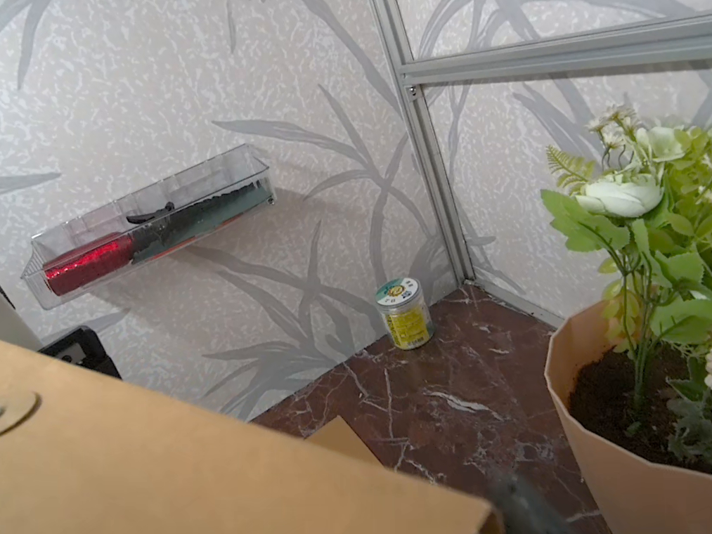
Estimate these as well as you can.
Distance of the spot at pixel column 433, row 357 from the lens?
Approx. 79.7 centimetres.

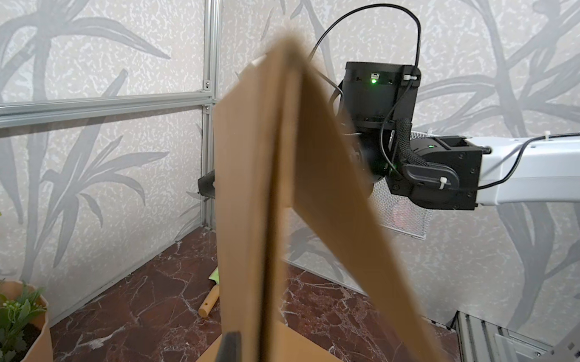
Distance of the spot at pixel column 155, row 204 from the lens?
Approx. 74.0 centimetres.

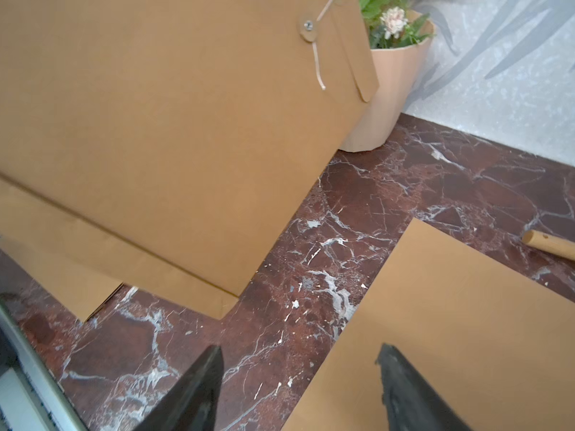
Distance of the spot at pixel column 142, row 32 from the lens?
Approx. 14.3 centimetres.

